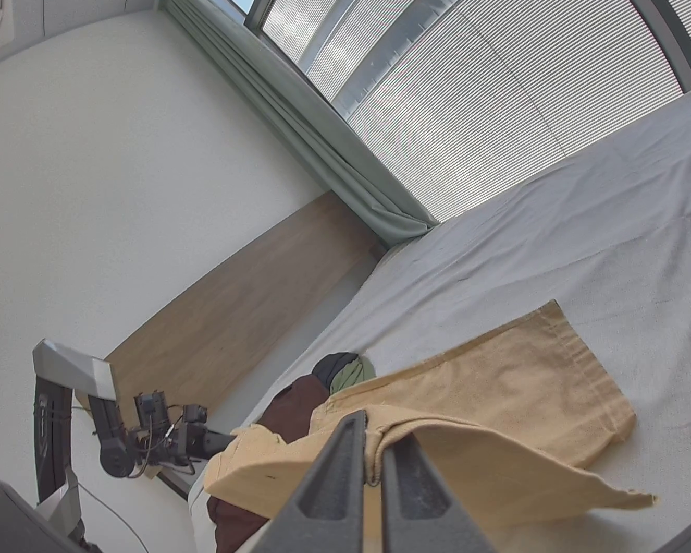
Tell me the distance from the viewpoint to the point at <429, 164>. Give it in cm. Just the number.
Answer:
118.1
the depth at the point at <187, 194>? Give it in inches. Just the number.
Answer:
42.3
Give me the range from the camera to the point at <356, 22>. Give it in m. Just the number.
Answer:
0.973
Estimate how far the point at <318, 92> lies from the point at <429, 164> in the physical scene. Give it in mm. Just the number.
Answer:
711
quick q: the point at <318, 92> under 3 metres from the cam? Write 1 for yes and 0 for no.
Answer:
1
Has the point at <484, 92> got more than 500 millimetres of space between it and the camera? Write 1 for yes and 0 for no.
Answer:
1
